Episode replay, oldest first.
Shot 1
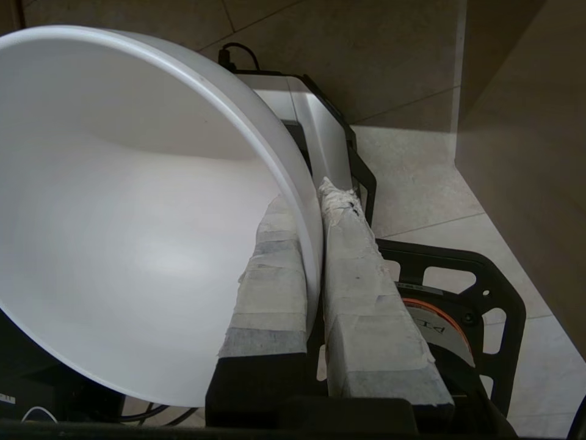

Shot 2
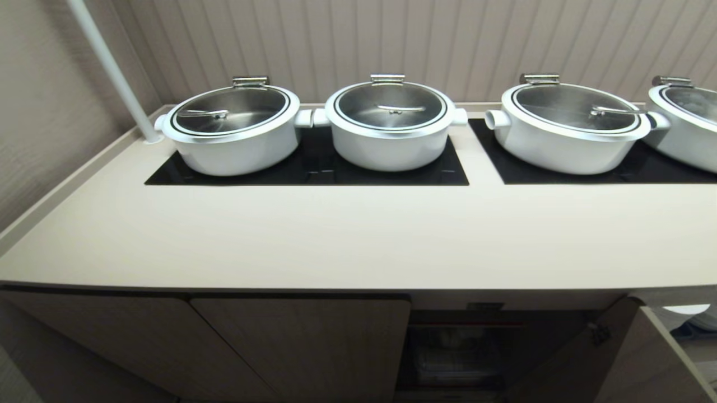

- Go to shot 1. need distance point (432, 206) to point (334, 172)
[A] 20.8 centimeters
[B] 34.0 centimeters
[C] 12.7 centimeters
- [B] 34.0 centimeters
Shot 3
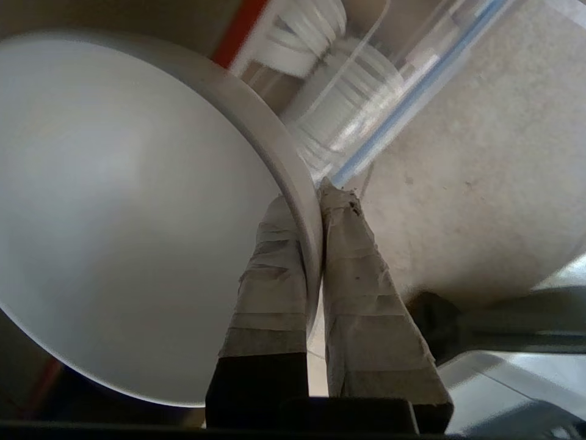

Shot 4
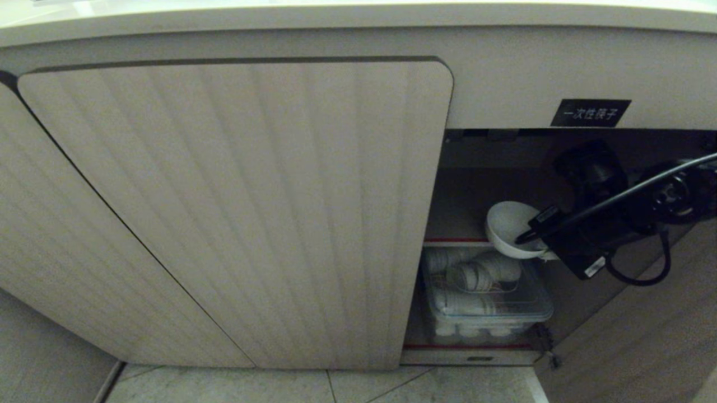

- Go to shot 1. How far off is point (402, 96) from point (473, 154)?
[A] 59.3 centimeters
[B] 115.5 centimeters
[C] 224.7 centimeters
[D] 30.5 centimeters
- [D] 30.5 centimeters
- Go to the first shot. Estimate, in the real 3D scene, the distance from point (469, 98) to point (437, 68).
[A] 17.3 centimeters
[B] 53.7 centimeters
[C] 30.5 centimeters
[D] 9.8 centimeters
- [A] 17.3 centimeters
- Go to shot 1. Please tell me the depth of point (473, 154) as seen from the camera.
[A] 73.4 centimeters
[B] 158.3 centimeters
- [A] 73.4 centimeters
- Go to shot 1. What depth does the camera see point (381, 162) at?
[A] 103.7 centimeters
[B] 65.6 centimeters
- [A] 103.7 centimeters
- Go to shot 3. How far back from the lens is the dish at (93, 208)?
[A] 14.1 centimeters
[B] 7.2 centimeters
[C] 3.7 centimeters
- [A] 14.1 centimeters
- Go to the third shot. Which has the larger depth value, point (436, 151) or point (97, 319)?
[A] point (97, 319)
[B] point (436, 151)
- [B] point (436, 151)
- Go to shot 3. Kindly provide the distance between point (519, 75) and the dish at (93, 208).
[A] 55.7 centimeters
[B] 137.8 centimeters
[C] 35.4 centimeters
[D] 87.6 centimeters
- [A] 55.7 centimeters
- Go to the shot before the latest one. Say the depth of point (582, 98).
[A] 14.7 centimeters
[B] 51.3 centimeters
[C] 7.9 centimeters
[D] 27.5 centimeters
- [B] 51.3 centimeters
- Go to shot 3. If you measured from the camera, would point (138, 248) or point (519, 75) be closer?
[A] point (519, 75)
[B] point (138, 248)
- [B] point (138, 248)
